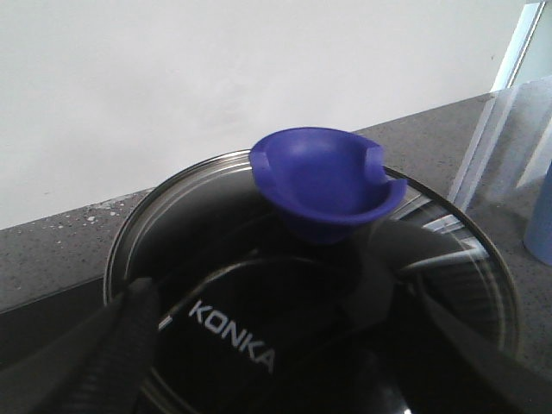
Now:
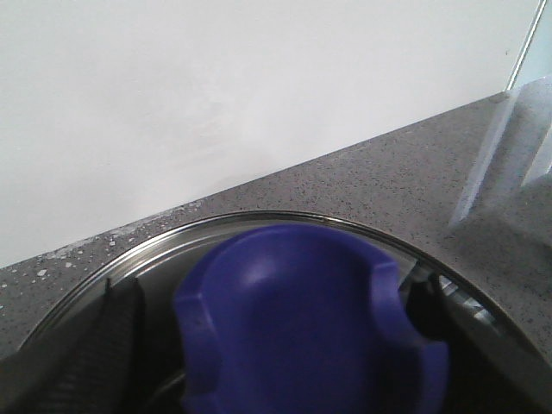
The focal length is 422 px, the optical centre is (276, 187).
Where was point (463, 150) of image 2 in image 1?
[450, 139]
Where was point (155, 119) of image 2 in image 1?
[189, 94]
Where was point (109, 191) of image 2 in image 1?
[148, 155]
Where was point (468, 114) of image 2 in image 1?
[456, 110]
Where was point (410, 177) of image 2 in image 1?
[403, 158]
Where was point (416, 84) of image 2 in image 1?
[410, 81]
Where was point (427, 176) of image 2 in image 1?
[417, 158]
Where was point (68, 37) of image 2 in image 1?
[129, 21]
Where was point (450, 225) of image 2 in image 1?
hidden
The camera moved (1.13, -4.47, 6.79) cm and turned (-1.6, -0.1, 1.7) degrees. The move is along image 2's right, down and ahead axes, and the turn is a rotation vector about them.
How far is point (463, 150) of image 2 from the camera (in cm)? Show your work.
Match in image 1: (450, 139)
Lens distortion: small
Without the rotation = (450, 139) rotated by (1.6, 0.1, -1.7) degrees = (450, 122)
Disparity in y = 122 - 150 = -28 px
Pixels from centre = 122 - 187 = -65 px
Depth = (focal length * move down - pixels from centre * move ahead) / disparity = (422 * (-4.47) - (-65) * 6.79) / (-28) = (-1886.34 - (-441.35)) / (-28) = -1444.99 / (-28) = 51.6 cm
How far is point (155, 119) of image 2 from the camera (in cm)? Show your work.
Match in image 1: (189, 94)
Lens distortion: small
Without the rotation = (189, 94) rotated by (1.6, 0.1, -1.7) degrees = (186, 84)
Disparity in y = 84 - 119 = -35 px
Pixels from centre = 84 - 187 = -103 px
Depth = (focal length * move down - pixels from centre * move ahead) / disparity = (422 * (-4.47) - (-103) * 6.79) / (-35) = (-1886.34 - (-699.37)) / (-35) = -1186.97 / (-35) = 33.9 cm
